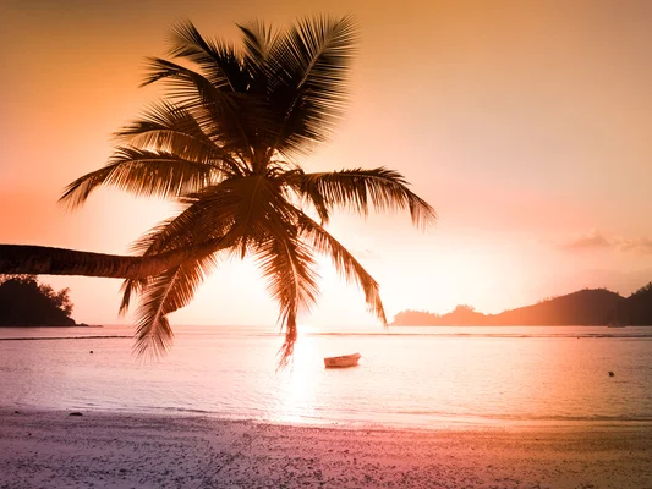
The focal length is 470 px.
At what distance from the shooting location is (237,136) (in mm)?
8064

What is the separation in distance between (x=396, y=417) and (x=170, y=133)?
40.3 ft

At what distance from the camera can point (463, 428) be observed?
13.3 metres

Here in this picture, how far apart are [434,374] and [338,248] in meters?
27.3

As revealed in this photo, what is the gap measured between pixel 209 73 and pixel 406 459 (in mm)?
8126

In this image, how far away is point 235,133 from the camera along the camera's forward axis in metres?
8.04

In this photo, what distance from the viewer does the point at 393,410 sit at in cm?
1811

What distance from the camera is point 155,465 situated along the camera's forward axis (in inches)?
330

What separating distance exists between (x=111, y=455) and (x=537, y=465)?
7.97 meters

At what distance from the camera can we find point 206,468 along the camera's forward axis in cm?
819

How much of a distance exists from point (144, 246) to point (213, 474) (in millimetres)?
4107

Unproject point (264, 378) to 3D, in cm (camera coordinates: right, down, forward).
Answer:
(-401, 876, 3095)

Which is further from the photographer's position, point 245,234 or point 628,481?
point 628,481

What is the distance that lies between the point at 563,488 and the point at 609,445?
15.0ft

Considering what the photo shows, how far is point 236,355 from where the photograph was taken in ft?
186

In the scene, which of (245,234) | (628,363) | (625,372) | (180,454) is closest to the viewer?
(245,234)

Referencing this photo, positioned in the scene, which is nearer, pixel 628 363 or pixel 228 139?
pixel 228 139

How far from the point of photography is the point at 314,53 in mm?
8342

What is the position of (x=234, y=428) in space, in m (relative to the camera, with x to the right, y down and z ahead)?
(-2.39, 4.79, 12.30)

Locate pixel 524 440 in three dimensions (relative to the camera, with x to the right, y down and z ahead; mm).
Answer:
(4641, 4599, 11106)

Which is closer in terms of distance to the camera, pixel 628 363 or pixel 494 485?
pixel 494 485

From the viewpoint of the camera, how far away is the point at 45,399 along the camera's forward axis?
1936cm

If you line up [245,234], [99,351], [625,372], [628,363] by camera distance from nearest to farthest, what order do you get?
[245,234] → [625,372] → [628,363] → [99,351]
